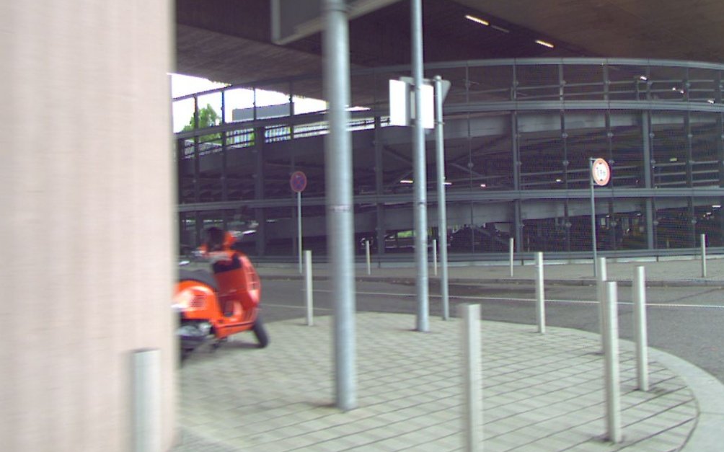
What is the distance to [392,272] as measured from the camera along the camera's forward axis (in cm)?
1954

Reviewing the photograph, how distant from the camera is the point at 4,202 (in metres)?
3.14

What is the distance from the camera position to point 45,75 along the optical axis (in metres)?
3.26

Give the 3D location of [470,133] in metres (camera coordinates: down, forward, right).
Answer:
(-2.70, 21.88, 3.22)

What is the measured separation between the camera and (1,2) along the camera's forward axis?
10.3 ft

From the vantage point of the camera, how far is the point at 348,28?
5055 mm

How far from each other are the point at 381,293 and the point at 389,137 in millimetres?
8877

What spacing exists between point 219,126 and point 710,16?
1923cm

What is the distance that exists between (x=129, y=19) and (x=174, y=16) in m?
0.84

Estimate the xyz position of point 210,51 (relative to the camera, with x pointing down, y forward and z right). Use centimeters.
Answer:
(-736, 3066, -667)

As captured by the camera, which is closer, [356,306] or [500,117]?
[356,306]

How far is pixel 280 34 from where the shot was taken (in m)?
5.85

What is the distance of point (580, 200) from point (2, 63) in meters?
21.0

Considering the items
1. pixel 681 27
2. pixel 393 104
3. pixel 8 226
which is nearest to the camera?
pixel 8 226

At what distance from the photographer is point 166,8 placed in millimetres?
3988

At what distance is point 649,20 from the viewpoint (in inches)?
1128

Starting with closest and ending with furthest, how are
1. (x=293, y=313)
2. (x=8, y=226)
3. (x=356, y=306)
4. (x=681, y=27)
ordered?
(x=8, y=226) < (x=293, y=313) < (x=356, y=306) < (x=681, y=27)

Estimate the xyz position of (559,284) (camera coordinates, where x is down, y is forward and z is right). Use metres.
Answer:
(1.20, 16.02, 4.23)

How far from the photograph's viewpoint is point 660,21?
29.0m

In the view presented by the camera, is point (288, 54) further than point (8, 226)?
Yes

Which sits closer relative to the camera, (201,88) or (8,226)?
(8,226)

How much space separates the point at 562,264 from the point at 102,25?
1809 centimetres

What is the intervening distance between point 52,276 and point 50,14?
3.95 feet
